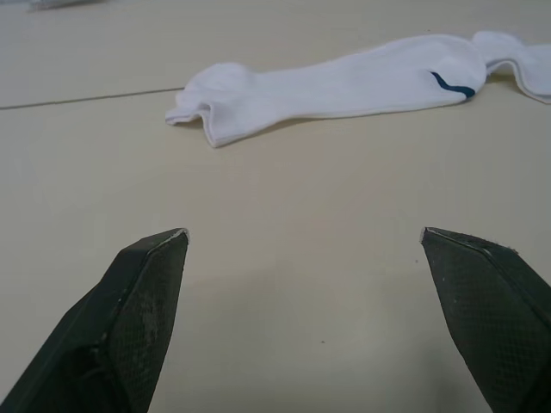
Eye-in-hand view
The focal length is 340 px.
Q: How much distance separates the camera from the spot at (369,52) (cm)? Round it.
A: 27 cm.
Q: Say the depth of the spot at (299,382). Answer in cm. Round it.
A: 10 cm.
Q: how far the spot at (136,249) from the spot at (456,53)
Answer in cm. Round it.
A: 27 cm.
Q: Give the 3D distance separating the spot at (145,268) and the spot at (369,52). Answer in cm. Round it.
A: 27 cm.
